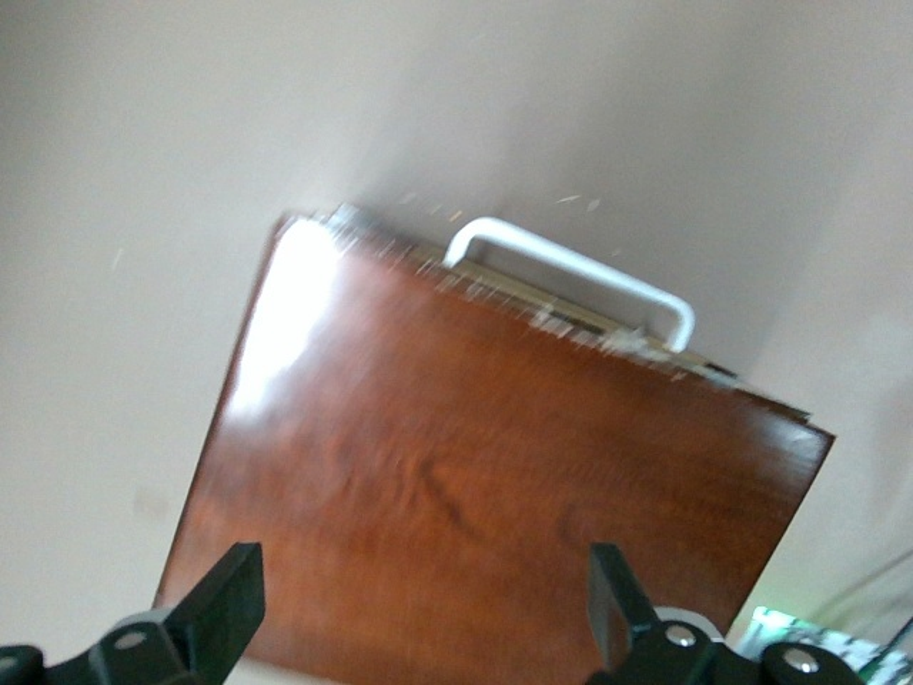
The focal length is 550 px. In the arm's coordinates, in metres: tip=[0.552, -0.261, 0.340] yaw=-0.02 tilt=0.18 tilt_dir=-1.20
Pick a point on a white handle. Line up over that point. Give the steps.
White handle: at (490, 229)
Where the gripper would land: (423, 399)
Offset right in the image ≈ 0.061 m
Offset up in the image ≈ 0.080 m
Image right, in the arm's axes = (cos(yaw), sin(yaw)) = (cos(-0.02), sin(-0.02)) = (1.000, -0.020)
Image up, in the arm's axes = (-sin(yaw), cos(yaw)) = (0.020, 1.000)
Move = offset right × image right + offset up × image up = 0.061 × (1.000, -0.020) + 0.080 × (0.020, 1.000) = (0.063, 0.079) m
New position = tip + move = (0.552, -0.261) + (0.063, 0.079) = (0.615, -0.182) m
Length of the move = √(0.063² + 0.079²) = 0.101 m
Lined up to begin with (within 0.02 m)? 0.101 ≥ 0.02, so no
